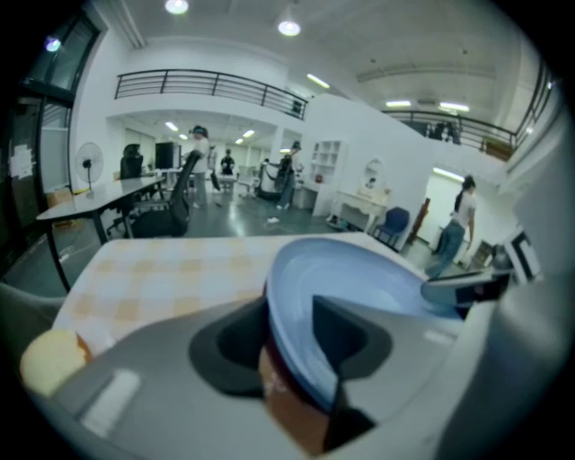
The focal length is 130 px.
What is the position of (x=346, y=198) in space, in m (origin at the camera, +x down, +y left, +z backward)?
(-0.663, -1.139, -2.532)

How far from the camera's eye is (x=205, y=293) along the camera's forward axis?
136mm

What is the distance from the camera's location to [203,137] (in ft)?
5.983

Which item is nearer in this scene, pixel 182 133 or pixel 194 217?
pixel 194 217

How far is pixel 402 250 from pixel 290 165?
3004 millimetres

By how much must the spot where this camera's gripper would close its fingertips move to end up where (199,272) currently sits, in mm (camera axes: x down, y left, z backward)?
(3, 129, -50)

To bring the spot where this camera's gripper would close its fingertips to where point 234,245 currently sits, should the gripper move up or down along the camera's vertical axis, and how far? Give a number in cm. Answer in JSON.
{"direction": "up", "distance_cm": 2.8}

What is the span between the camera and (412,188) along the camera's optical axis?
1755 millimetres

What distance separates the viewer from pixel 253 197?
12.337 ft

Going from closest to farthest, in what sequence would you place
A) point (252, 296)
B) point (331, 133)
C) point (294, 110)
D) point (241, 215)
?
point (252, 296) < point (241, 215) < point (331, 133) < point (294, 110)

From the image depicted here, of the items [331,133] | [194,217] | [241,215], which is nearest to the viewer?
[194,217]

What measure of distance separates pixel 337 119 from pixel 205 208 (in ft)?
12.502

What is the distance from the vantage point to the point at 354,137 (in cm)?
252.9

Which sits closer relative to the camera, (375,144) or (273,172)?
(375,144)

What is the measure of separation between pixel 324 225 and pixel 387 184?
145.6cm

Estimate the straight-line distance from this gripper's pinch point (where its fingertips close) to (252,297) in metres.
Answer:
0.069

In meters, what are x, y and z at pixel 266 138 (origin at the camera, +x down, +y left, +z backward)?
(-3.589, 0.873, -4.606)

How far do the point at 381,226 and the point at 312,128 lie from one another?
11.819 feet

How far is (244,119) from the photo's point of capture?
3.206 meters

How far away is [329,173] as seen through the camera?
3.136 meters

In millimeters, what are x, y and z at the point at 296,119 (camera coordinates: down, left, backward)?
(-3637, -228, -3633)

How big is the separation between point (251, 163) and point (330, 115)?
344.6 cm

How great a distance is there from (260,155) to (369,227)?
4860 millimetres

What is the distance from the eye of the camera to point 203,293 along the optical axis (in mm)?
135

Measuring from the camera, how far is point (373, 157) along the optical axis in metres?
2.270

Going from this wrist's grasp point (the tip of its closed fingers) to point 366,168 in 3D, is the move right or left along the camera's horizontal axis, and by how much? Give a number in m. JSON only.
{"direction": "right", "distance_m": 1.591}

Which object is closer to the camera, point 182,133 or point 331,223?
point 331,223
